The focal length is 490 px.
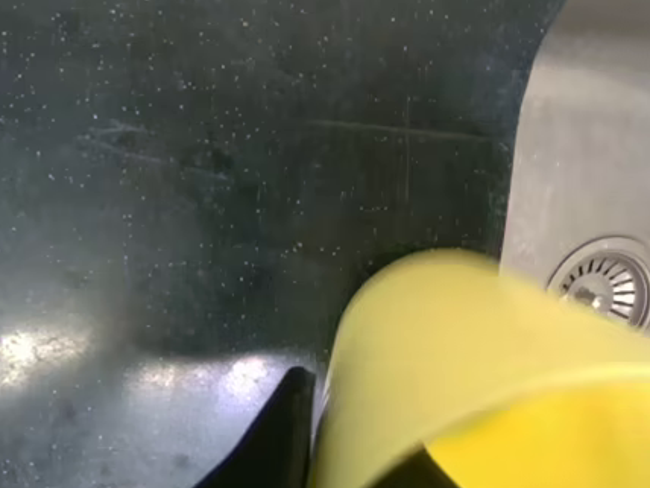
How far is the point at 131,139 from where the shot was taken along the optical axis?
0.398 feet

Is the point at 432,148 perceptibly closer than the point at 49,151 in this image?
No

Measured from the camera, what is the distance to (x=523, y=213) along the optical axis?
0.484 feet

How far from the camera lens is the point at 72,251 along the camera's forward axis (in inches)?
4.83

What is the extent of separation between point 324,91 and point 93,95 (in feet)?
0.190

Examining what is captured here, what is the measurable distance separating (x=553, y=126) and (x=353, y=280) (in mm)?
74

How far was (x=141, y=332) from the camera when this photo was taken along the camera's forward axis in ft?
0.425

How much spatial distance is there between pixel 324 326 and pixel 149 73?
0.264 feet

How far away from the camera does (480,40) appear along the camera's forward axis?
5.47 inches

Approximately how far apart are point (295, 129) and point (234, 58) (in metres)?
0.024

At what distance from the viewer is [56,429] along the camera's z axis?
126 millimetres

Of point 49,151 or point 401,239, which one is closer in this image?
point 49,151

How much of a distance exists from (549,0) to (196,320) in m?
0.134

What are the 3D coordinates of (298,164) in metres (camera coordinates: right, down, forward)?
(-0.007, -0.021, 0.133)

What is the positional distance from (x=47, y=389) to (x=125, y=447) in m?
0.026

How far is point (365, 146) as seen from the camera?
0.449 ft

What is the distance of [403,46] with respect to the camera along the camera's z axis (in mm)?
134

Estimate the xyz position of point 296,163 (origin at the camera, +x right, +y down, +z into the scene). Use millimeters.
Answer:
(-8, -22, 133)

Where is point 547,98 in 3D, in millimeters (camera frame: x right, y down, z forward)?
(65, -42, 146)

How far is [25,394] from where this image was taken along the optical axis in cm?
12.3
